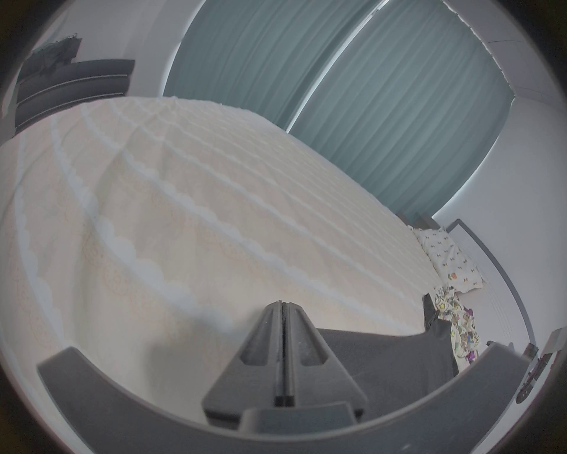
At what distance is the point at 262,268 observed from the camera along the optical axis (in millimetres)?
145

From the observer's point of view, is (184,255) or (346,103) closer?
(184,255)

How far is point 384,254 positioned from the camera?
1.162 ft

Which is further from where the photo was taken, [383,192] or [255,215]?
[383,192]

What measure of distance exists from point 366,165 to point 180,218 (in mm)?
1525

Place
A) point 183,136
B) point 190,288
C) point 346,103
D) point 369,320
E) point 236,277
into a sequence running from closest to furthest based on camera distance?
point 190,288, point 236,277, point 369,320, point 183,136, point 346,103

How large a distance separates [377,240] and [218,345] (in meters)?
0.440

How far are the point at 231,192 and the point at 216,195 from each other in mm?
25

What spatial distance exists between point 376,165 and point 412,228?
676 mm

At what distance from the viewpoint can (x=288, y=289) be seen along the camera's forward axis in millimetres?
143

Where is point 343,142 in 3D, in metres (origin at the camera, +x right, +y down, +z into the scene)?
(0.530, -0.745, 1.186)

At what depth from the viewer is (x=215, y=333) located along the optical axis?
0.086m

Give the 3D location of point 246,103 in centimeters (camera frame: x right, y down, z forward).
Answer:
(-33.7, -113.0, 114.6)

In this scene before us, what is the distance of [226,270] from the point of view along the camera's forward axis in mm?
124

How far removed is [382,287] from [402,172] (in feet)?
4.902

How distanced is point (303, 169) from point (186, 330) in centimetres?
48.0

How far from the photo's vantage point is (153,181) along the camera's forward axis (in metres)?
0.135

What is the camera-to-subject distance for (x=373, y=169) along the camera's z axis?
125.9 centimetres

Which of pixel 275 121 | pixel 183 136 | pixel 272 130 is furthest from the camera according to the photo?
pixel 275 121

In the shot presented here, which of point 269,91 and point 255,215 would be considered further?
point 269,91

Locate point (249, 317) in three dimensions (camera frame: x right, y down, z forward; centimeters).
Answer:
(-2.6, 6.9, 10.6)

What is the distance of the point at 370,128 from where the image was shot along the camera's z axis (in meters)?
1.057

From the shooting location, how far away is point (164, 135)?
205mm
